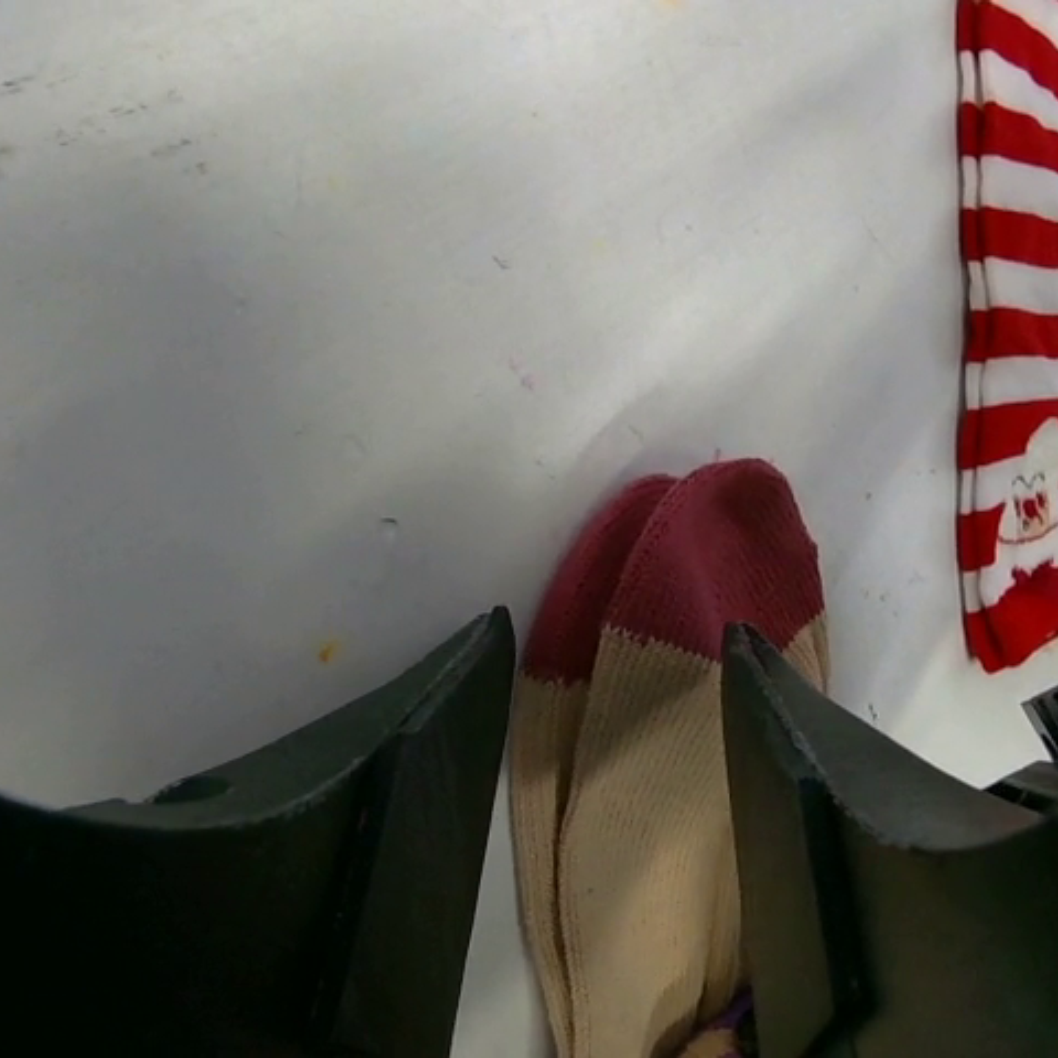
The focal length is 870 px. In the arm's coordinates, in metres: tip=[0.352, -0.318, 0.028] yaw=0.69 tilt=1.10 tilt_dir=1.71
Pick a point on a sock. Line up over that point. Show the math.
Sock: at (1030, 589)
Going straight down, the gripper lands at: (613, 636)
Gap right in the image ≈ 0.209 m
Gap up in the image ≈ -0.003 m
Image right, in the arm's axes = (cos(yaw), sin(yaw)) = (cos(0.69), sin(0.69)) = (0.771, 0.637)
Image up, in the arm's axes = (-sin(yaw), cos(yaw)) = (-0.637, 0.771)
Move = gap right × image right + gap up × image up = 0.209 × (0.771, 0.637) + (-0.003) × (-0.637, 0.771) = (0.163, 0.131) m
Target = tip + move = (0.352, -0.318) + (0.163, 0.131) = (0.515, -0.187) m
Length of the move = √(0.163² + 0.131²) = 0.209 m
Already lined up (within 0.02 m)? 0.209 ≥ 0.02, so no
